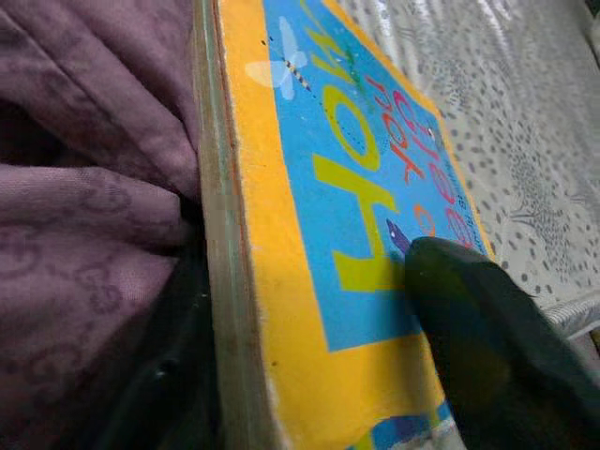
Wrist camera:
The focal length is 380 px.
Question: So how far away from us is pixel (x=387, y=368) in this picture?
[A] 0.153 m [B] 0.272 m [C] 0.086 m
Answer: [C]

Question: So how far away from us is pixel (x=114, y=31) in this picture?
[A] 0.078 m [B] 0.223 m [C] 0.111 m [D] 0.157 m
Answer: [A]

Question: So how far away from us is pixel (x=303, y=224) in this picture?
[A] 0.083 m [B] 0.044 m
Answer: [A]

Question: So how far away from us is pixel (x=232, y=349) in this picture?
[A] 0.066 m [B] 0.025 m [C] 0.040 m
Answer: [A]

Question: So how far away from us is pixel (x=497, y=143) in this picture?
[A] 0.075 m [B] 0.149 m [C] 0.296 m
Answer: [C]

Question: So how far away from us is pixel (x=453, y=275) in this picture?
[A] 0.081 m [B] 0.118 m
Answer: [A]

